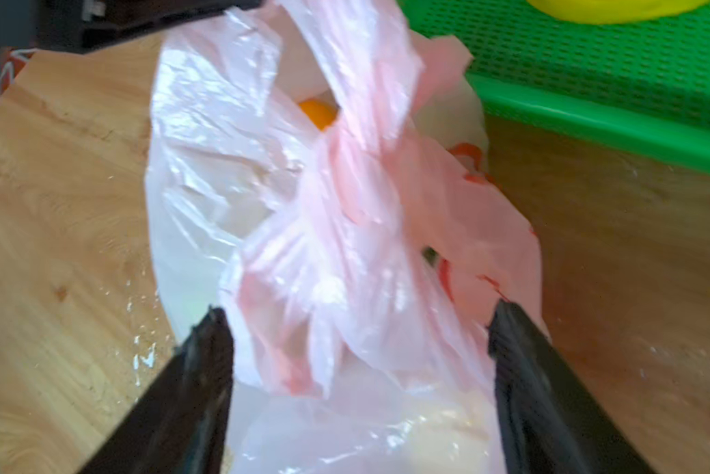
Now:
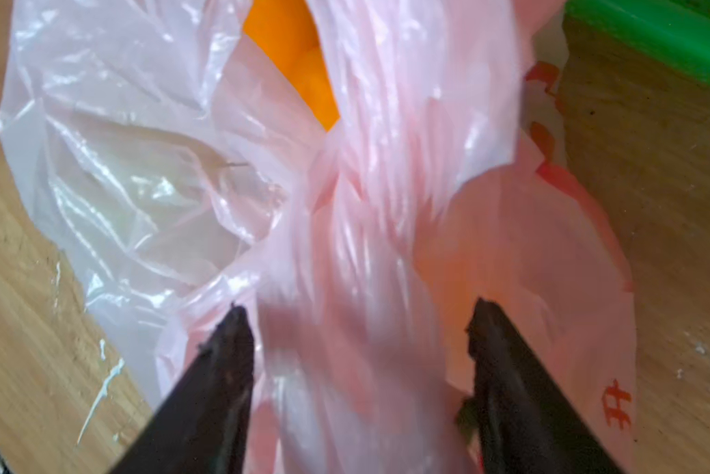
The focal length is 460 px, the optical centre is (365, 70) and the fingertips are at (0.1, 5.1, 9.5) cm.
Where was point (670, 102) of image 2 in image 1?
[587, 164]
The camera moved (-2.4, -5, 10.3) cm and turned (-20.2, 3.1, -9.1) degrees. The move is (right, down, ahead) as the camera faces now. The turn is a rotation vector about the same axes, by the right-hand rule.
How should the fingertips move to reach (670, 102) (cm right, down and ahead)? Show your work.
Same point in image 1: (587, 164)
Lens distortion: small
Corrected for the turn = (587, 164) rotated by (20.2, -3.1, 9.1) degrees = (549, 31)
Disparity in x = 549 - 670 = -121 px
Pixels from centre = 549 - 365 = 184 px
Depth = (focal length × move right - pixels from centre × move ahead) / disparity = (460 × (-2.4) - 184 × 10.3) / (-121) = (-1104 - 1895.2) / (-121) = -2999.2 / (-121) = 24.8 cm
Right of the camera = (x - centre x) × depth / focal length = (670 - 365) × 24.8 / 460 = 16.4 cm
Down from the camera = (y - centre y) × depth / focal length = (102 - 70) × 24.8 / 460 = 1.7 cm
Offset = (right, down, depth) - fingertips = (16.4, 1.7, 24.8) - (0.1, 5.1, 9.5) = (16.3, -3.4, 15.3) cm
Between the fingers? no
